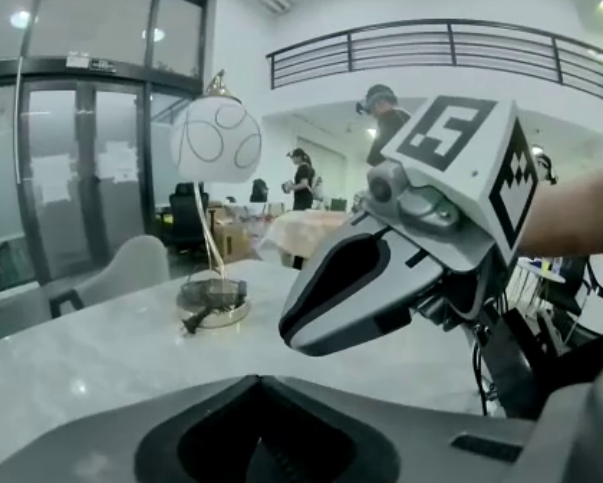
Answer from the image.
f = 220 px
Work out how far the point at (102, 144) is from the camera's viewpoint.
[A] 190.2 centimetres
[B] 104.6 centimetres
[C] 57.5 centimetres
A

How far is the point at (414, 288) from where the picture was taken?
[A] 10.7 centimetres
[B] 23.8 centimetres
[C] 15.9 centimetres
A

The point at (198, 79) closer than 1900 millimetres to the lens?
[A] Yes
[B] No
B

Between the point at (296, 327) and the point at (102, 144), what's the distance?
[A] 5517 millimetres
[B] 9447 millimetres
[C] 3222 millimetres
C

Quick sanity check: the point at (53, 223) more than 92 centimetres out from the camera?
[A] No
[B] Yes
B

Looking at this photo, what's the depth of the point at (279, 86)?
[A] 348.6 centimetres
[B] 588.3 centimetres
A

